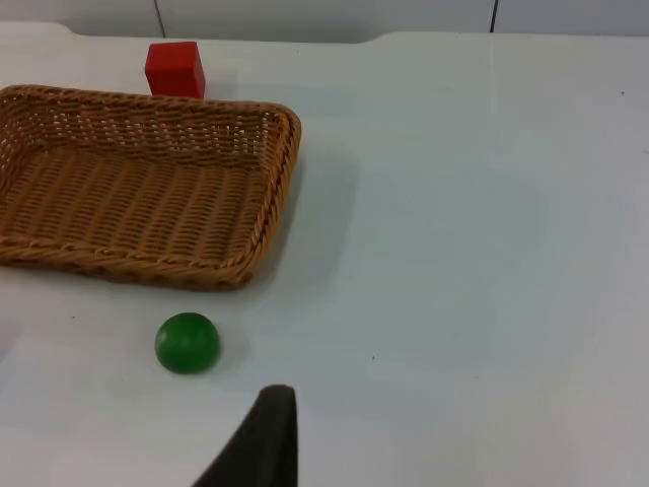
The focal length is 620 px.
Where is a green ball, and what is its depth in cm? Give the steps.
Pixel: (188, 340)
Endpoints: (155, 343), (219, 343)
Span in the image = 219 - 155 = 64 px
Real span ~ 4.3 cm
Distance from the camera = focal length * real span / span in the image = 620 * 4.3 / 64 = 41.7 cm
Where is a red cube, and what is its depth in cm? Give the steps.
Pixel: (174, 68)
Endpoints: (145, 70), (202, 70)
Span in the image = 202 - 145 = 57 px
Real span ~ 5.6 cm
Distance from the camera = focal length * real span / span in the image = 620 * 5.6 / 57 = 60.9 cm
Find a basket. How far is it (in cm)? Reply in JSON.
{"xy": [134, 188], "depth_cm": 55.0}
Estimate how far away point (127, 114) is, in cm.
55.7
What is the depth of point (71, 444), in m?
0.41
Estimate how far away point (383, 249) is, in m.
0.51
